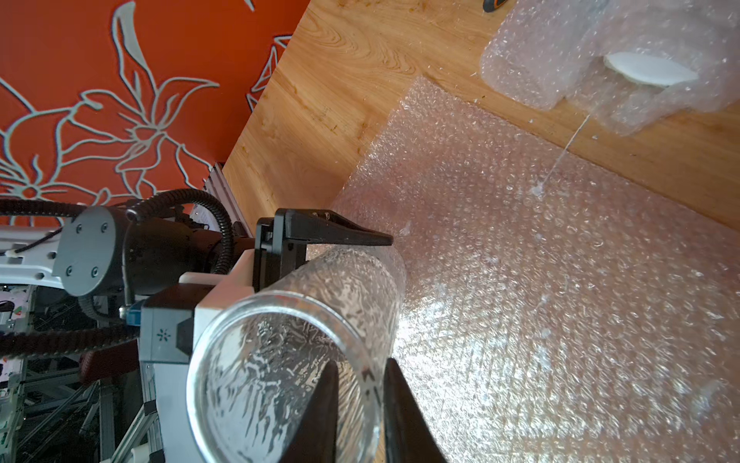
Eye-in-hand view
Q: How far left or right should I steer the arm to line up with the bubble wrap sheet at (566,349)? In centimetres, please. Digits only. Use signs: + is right.
A: +17.4
Q: How far is it, along the gripper's heading, from the fingertips to the bubble wrap sheet at (566,349)? In centimetres, please. Digits only.
A: 9.3
